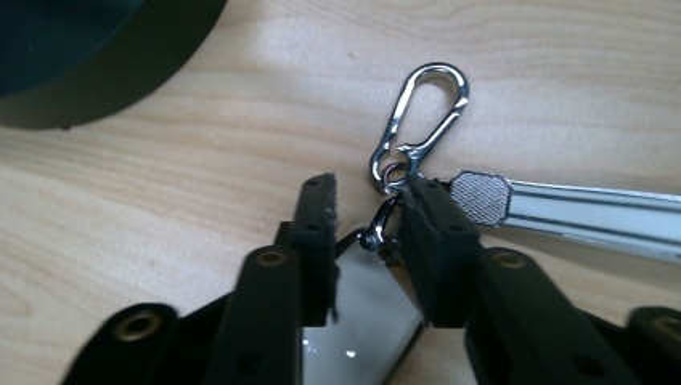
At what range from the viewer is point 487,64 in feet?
0.391

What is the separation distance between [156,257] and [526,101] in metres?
0.139

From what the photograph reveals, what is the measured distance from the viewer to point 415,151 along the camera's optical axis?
4.58 inches

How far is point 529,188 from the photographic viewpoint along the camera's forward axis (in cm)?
10.4

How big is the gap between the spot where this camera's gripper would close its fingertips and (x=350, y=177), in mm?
15

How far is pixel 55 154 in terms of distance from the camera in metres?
0.130

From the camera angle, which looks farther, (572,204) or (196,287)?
(196,287)

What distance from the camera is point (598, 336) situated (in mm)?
52

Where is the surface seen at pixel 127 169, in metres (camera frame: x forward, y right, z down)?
(0.127, -0.078, -0.008)

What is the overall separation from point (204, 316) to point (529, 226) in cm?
9.1

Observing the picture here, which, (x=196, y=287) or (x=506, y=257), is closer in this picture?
(x=506, y=257)

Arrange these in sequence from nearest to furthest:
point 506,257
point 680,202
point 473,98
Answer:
point 506,257
point 680,202
point 473,98

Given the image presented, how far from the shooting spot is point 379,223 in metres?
0.096

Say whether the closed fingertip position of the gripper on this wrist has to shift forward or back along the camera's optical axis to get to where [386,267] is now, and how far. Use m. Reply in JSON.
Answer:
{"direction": "back", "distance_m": 0.020}

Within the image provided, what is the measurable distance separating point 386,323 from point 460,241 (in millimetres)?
48

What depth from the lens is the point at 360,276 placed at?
9.2 centimetres

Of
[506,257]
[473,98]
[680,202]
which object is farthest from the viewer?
[473,98]

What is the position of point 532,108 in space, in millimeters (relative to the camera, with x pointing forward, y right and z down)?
(117, 65, -28)

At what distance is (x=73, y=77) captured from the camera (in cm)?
10.2

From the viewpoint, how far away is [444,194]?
0.086 meters

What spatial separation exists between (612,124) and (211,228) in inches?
5.53

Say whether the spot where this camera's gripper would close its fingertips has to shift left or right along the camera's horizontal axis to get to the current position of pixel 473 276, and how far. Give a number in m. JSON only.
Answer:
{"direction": "right", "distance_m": 0.018}

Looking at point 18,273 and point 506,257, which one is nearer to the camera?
point 506,257

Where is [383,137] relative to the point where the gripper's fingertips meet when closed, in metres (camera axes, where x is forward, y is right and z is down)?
(0.006, 0.006, -0.025)

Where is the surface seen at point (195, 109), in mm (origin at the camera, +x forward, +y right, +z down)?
(127, -53, -30)

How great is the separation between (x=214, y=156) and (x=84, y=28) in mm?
71
